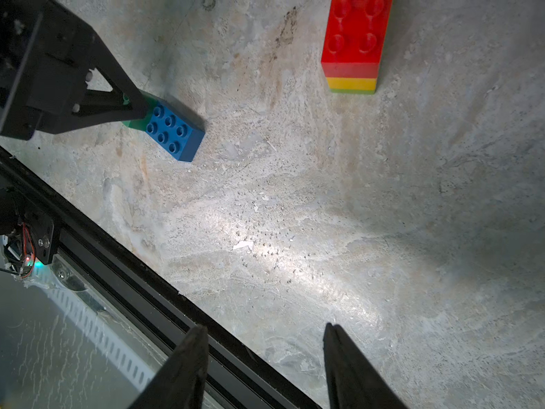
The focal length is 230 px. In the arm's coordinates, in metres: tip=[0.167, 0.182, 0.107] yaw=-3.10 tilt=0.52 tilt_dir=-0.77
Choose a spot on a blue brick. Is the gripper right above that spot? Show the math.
Blue brick: at (174, 131)
Going straight down, the gripper lands at: (308, 258)
Offset right in the image ≈ -0.120 m
Offset up in the image ≈ 0.102 m
Image right, in the arm's axes = (cos(yaw), sin(yaw)) = (cos(-3.10), sin(-3.10)) = (-0.999, -0.042)
Image up, in the arm's axes = (-sin(yaw), cos(yaw)) = (0.042, -0.999)
Move = offset right × image right + offset up × image up = -0.120 × (-0.999, -0.042) + 0.102 × (0.042, -0.999) = (0.124, -0.097) m
New position = tip + move = (0.167, 0.182) + (0.124, -0.097) = (0.291, 0.085) m
Length of the move = √(0.124² + (-0.097)²) = 0.157 m
Lined up (within 0.02 m)? 0.157 ≥ 0.02, so no
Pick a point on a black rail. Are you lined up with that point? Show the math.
Black rail: at (145, 273)
Going straight down, the gripper lands at: (308, 258)
Offset right in the image ≈ -0.188 m
Offset up in the image ≈ -0.040 m
Image right, in the arm's axes = (cos(yaw), sin(yaw)) = (cos(-3.10), sin(-3.10)) = (-0.999, -0.042)
Image up, in the arm's axes = (-sin(yaw), cos(yaw)) = (0.042, -0.999)
Move = offset right × image right + offset up × image up = -0.188 × (-0.999, -0.042) + (-0.040) × (0.042, -0.999) = (0.186, 0.048) m
New position = tip + move = (0.167, 0.182) + (0.186, 0.048) = (0.353, 0.230) m
Length of the move = √(0.186² + 0.048²) = 0.192 m
Lined up (within 0.02 m)? 0.192 ≥ 0.02, so no
